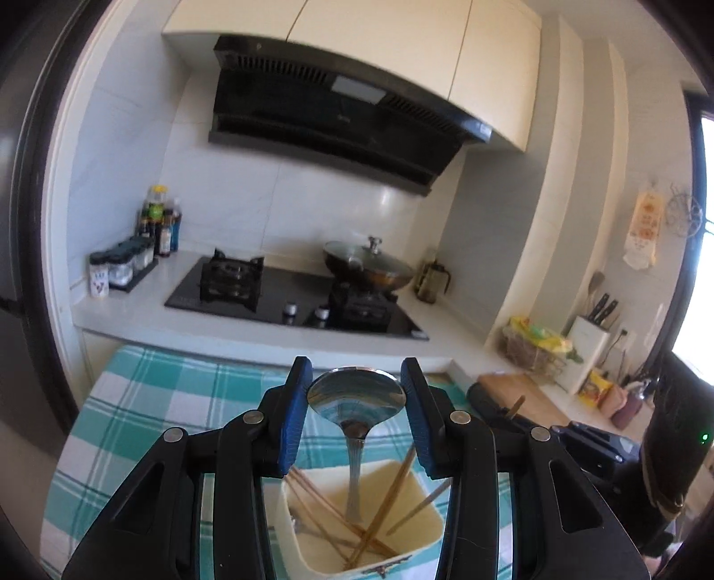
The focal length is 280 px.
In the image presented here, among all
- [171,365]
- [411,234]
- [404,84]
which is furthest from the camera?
[411,234]

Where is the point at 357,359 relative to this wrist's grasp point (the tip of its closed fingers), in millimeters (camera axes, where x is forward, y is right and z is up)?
(513, 6, -118)

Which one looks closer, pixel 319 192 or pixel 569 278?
pixel 569 278

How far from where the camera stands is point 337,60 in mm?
535

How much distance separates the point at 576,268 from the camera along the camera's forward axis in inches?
29.22

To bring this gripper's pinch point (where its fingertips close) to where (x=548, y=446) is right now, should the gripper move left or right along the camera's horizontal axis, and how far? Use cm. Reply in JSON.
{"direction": "right", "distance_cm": 5.7}

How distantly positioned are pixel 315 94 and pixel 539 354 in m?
1.109

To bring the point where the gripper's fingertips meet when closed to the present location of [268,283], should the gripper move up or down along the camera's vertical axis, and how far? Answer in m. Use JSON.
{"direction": "up", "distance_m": 0.074}

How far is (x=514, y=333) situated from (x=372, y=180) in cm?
80.2

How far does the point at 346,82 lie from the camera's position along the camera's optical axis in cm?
62.5

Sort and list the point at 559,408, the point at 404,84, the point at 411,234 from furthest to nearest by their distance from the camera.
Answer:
the point at 411,234
the point at 404,84
the point at 559,408

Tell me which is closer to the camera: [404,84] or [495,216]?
[404,84]

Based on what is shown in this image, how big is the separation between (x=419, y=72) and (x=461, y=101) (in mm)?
164

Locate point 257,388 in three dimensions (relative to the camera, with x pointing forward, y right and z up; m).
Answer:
(0.508, -0.195, -0.187)

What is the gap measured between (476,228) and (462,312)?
34.9 centimetres

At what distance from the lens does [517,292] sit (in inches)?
33.83

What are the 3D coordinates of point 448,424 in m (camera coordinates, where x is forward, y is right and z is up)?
(0.075, 0.029, -0.040)

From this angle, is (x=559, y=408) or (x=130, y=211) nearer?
(x=559, y=408)

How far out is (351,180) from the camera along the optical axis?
1.039 meters

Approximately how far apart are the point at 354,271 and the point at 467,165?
81.8cm

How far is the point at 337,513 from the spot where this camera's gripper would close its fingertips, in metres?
0.242

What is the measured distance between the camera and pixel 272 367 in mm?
580

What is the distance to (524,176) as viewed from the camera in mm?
795

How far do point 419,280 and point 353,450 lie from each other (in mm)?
1180

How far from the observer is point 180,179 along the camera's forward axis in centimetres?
83.1

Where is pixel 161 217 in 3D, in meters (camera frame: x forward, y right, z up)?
(0.755, -0.669, 0.271)

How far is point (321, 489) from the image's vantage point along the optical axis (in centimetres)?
25.3
